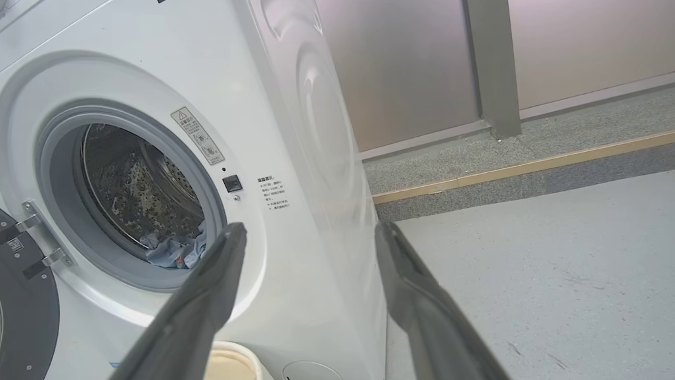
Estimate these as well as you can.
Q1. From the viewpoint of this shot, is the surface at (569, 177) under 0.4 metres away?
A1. No.

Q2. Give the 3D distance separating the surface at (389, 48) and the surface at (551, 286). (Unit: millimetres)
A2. I'd say 889 millimetres.

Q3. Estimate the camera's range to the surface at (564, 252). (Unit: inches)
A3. Depth: 31.3 inches.

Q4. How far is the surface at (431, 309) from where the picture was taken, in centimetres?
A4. It's about 7.9 centimetres away.

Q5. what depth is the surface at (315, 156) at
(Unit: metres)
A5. Roughly 0.484 metres from the viewpoint.

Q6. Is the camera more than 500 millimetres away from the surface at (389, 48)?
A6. Yes.

